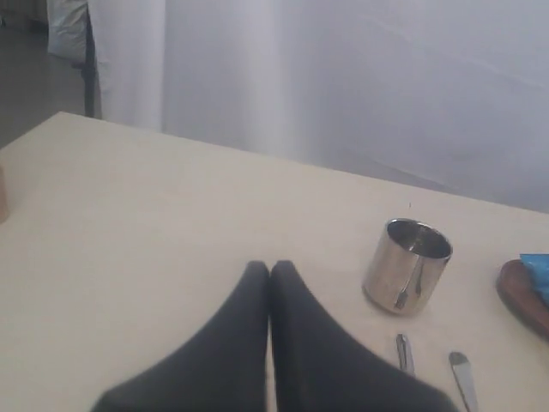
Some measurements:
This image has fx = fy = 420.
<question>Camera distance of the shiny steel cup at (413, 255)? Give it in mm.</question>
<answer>399mm</answer>
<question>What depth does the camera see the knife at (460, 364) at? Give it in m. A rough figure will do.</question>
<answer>0.40m</answer>
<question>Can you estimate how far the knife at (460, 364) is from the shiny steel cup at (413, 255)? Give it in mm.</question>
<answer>110mm</answer>
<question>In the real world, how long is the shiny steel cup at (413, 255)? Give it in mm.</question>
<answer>100mm</answer>
